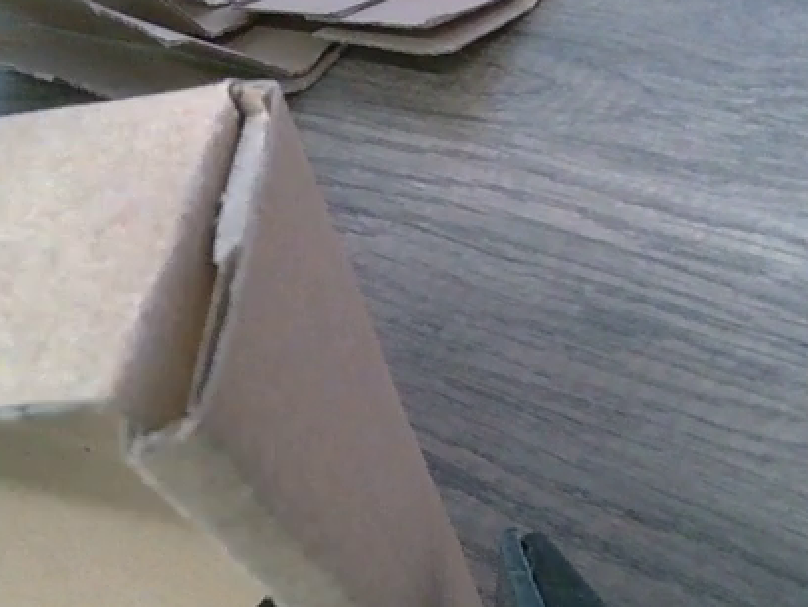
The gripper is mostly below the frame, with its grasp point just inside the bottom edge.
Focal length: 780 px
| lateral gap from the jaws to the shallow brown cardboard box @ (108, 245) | left by 0.02 m |
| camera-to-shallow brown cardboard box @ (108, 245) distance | 0.05 m |
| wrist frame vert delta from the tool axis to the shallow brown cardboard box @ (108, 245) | up by 0.05 m |
